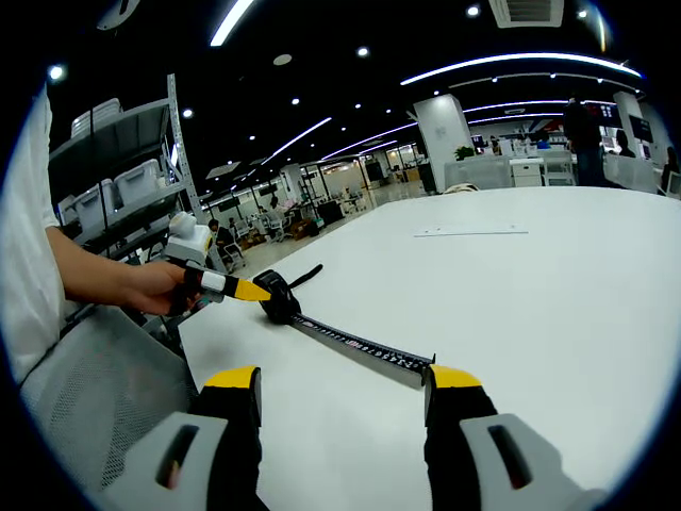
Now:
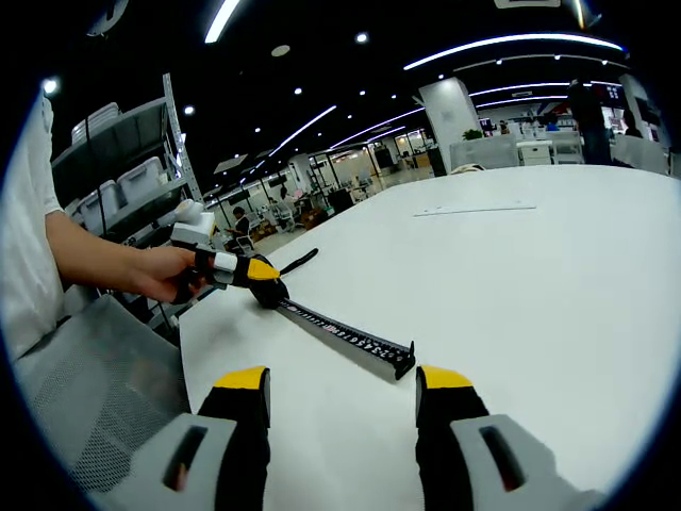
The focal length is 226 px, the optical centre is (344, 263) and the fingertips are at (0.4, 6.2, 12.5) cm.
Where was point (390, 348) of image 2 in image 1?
[414, 360]
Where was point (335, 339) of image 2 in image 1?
[358, 353]
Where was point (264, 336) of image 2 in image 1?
[277, 350]
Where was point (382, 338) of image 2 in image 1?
[405, 351]
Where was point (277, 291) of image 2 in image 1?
[289, 306]
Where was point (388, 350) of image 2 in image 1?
[412, 362]
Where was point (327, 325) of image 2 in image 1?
[348, 340]
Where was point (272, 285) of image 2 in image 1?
[284, 301]
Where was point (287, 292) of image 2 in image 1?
[300, 307]
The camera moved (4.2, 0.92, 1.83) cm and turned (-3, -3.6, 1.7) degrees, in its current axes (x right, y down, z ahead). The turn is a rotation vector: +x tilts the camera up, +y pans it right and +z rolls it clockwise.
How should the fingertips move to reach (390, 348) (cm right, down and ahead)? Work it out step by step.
In image 1: (414, 360)
Lens distortion: too large to triangulate
Depth by eye ≈ 17.2 cm
Right of the camera ≈ 3.8 cm
Down from the camera ≈ 7.0 cm
Offset = (right, down, depth) − fingertips = (3.8, 7.0, 17.2) − (0.4, 6.2, 12.5) = (3.4, 0.8, 4.7) cm
If I closed now, would that point be between the fingertips? no
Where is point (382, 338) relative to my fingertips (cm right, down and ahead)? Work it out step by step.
In image 1: (405, 351)
Lens distortion: too large to triangulate
Depth by eye ≈ 20.6 cm
Right of the camera ≈ 3.7 cm
Down from the camera ≈ 7.1 cm
Offset = (right, down, depth) − fingertips = (3.7, 7.1, 20.6) − (0.4, 6.2, 12.5) = (3.3, 0.9, 8.1) cm
If I closed now, would that point be between the fingertips? no
